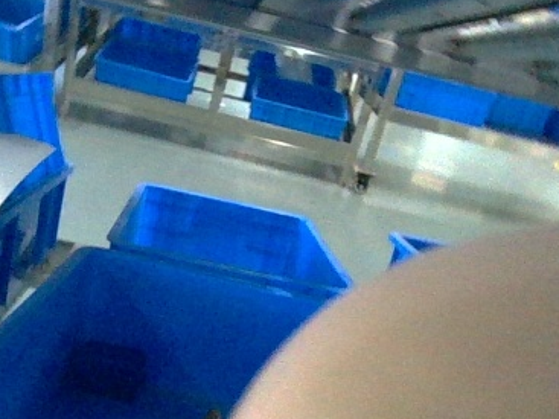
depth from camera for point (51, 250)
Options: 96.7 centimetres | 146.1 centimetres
96.7 centimetres
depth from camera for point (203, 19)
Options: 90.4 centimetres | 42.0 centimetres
90.4 centimetres
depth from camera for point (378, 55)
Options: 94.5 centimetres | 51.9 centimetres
94.5 centimetres
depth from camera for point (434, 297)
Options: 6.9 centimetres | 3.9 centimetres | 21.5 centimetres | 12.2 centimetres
6.9 centimetres
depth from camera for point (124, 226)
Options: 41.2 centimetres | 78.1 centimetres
78.1 centimetres
